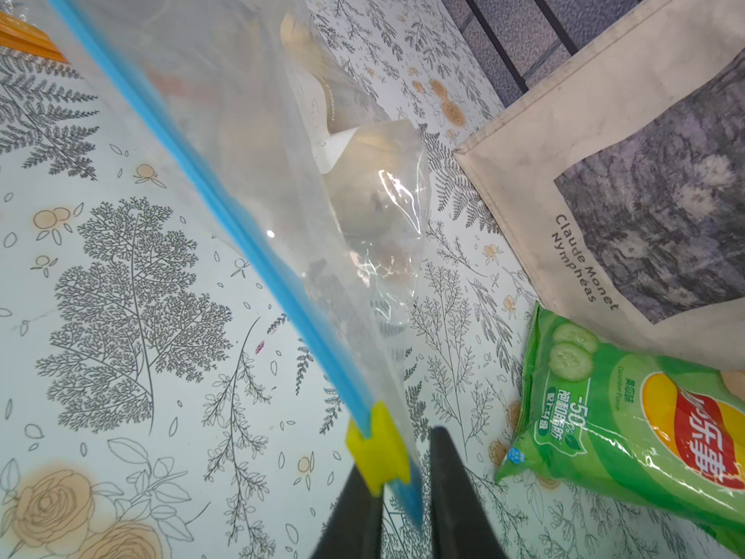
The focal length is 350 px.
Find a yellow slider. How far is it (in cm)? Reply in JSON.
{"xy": [379, 444], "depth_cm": 8.1}
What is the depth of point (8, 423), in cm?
16.6
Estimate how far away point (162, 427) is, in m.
0.193
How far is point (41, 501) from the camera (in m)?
0.161
